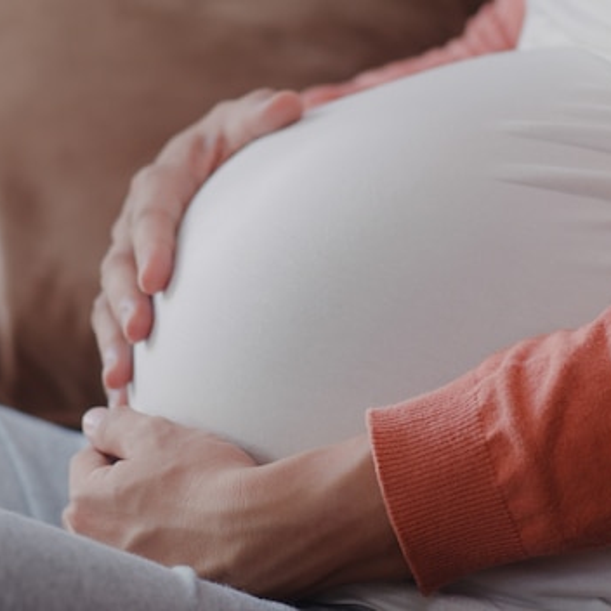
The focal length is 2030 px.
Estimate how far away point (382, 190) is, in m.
1.090
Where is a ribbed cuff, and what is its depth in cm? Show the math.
Position in the image: (441, 486)
Endpoints: (417, 398), (466, 573)
Apparent size = √((466 − 417)² + (573 − 398)²) = 182 px
Physical size ≈ 8.5 cm
Depth = focal length × physical size / apparent size = 2030 × 8.5 / 182 = 94.8 cm
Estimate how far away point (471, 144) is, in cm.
110.2
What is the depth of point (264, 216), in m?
1.105
